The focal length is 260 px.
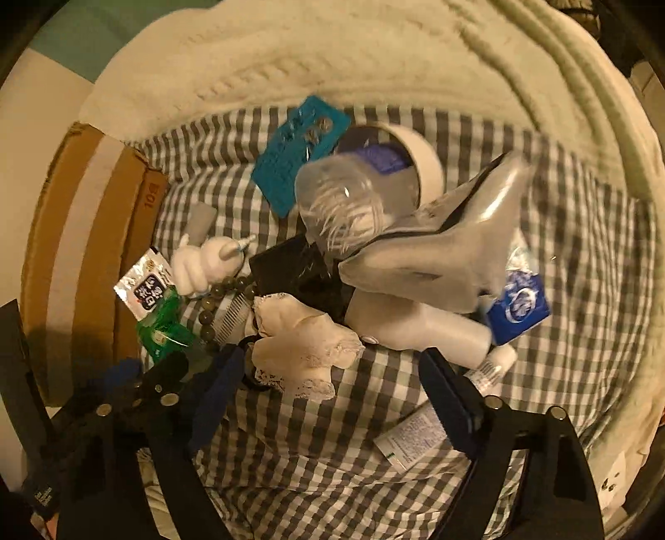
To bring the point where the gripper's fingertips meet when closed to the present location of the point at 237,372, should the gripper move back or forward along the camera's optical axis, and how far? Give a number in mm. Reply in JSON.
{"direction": "back", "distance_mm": 32}

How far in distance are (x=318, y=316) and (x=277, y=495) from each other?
0.21m

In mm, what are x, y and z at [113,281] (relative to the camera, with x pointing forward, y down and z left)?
(184, 4, 215)

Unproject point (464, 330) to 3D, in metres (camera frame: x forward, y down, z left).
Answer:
(0.146, 0.034, -0.086)

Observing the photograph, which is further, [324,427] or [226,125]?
[226,125]

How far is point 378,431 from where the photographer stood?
0.496 ft

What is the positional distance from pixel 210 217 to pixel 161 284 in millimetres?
81

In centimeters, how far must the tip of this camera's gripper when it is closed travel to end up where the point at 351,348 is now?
1.6

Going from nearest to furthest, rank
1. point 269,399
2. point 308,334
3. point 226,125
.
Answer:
point 308,334 → point 269,399 → point 226,125

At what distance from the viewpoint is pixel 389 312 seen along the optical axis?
0.14 meters

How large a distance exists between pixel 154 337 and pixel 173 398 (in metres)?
0.14

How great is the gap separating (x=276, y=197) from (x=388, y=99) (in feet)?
0.41

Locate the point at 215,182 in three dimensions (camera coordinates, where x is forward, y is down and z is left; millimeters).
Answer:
(221, -94, 114)

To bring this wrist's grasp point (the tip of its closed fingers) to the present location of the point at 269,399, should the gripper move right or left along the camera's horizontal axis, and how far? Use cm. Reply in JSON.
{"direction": "left", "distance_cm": 4.7}

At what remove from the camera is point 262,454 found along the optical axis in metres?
0.20

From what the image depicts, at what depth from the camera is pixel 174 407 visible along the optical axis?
0.06 metres

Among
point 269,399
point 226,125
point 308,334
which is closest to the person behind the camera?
point 308,334

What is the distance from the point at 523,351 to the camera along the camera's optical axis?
5.68 inches

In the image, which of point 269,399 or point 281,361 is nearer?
point 281,361

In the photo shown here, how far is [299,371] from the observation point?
0.14 metres

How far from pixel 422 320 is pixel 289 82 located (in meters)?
0.23

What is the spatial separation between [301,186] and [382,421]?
0.16 meters

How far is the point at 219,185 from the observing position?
21.8 centimetres

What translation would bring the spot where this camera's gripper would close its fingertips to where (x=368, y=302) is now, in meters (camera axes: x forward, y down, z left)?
(0.018, -0.022, -0.020)

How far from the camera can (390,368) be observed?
0.540 ft

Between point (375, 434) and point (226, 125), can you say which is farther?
point (226, 125)

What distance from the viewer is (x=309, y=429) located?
0.16 metres
